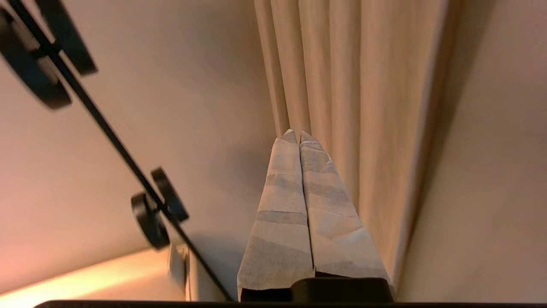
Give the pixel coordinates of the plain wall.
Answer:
[171, 85]

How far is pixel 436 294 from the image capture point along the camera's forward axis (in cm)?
61.0

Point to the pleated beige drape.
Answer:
(363,85)
